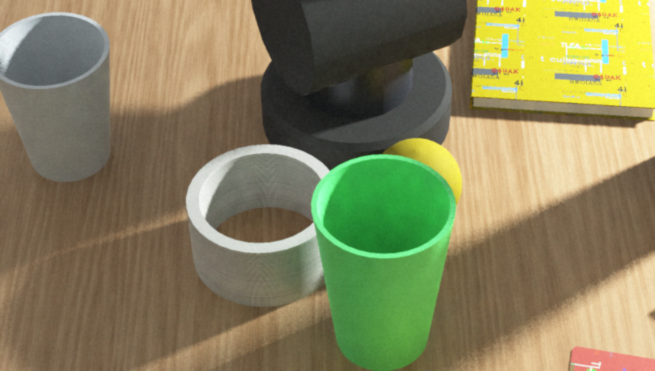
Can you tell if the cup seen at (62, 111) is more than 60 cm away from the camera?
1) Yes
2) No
1)
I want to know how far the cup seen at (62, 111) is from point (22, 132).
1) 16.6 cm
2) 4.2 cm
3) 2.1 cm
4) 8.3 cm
2)
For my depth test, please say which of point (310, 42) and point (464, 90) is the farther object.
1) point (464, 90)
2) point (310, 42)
1)
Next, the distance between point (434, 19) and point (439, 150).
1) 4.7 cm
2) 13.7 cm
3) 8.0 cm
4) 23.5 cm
3)
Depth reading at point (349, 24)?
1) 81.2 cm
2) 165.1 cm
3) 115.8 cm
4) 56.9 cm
1)
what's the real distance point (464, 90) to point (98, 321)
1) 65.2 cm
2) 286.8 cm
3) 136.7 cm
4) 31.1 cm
4)
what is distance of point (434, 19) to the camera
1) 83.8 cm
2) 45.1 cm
1)
